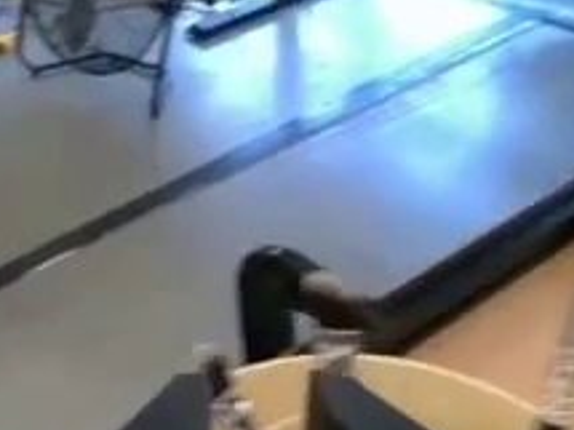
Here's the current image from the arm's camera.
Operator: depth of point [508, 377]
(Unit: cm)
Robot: About 37.1 centimeters from the camera.
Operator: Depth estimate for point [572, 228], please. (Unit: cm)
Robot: The camera is 44.8 centimeters from point [572, 228].
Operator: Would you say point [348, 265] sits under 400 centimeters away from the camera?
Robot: yep
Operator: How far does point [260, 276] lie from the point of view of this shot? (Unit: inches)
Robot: I'd say 15.4 inches.
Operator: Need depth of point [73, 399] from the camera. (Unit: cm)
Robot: Depth: 151.4 centimeters.
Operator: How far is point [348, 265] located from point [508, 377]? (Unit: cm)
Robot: About 145.9 centimeters apart.
